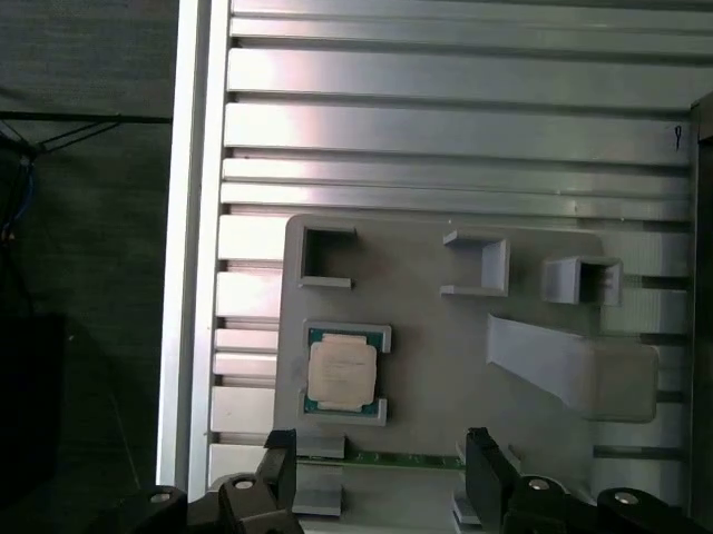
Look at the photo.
**Pixel (425, 80) is less than 180 mm from camera, true? Yes or no?**
no

**Which is closer to the camera if you compare pixel (69, 19) and pixel (195, 423)?**
pixel (195, 423)

**Estimate depth: pixel (116, 20).**
1191 mm

**Pixel (69, 19) and pixel (425, 80): distance?**
1329 mm

**Order pixel (105, 234) and pixel (306, 160) by distance to the camera: which is closest?**
pixel (306, 160)

**Kindly provide the distance between pixel (105, 234) and pixel (306, 160).**
1060 mm

